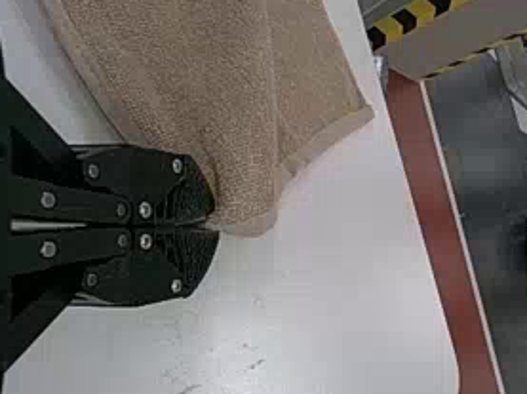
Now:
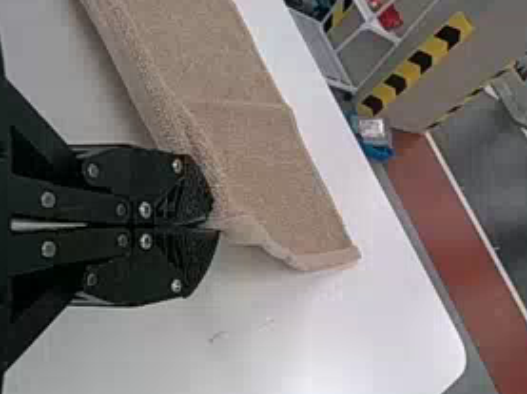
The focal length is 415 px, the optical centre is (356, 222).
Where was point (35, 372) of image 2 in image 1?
out of view
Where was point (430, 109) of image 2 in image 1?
[433, 58]
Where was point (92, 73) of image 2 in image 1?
out of view
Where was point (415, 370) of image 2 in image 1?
out of view
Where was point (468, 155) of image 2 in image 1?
[456, 113]
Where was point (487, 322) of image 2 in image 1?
[439, 286]
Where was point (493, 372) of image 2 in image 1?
hidden
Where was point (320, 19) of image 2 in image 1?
out of view
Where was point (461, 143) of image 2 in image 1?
[452, 100]
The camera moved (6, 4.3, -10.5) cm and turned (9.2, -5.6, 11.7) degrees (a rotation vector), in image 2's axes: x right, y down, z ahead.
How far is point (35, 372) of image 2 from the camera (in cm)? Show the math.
In image 1: out of view, so can't triangulate
Estimated depth ≈ 21.9 cm
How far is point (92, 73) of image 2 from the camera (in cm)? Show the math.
In image 1: out of view, so can't triangulate
Estimated depth ≈ 33.5 cm
